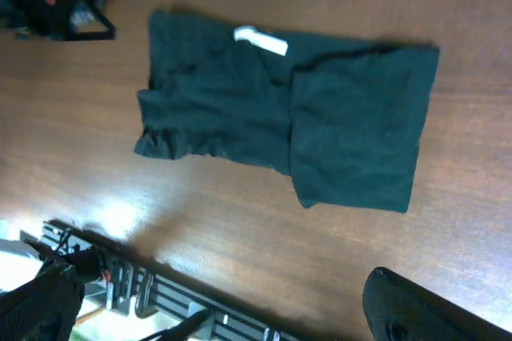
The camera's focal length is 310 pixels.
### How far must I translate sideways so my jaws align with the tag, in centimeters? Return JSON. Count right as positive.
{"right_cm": 6}

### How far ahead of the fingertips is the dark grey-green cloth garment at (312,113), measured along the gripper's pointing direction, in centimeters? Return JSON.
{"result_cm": 30}

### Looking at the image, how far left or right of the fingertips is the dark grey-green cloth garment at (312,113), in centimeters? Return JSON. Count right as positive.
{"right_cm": 11}

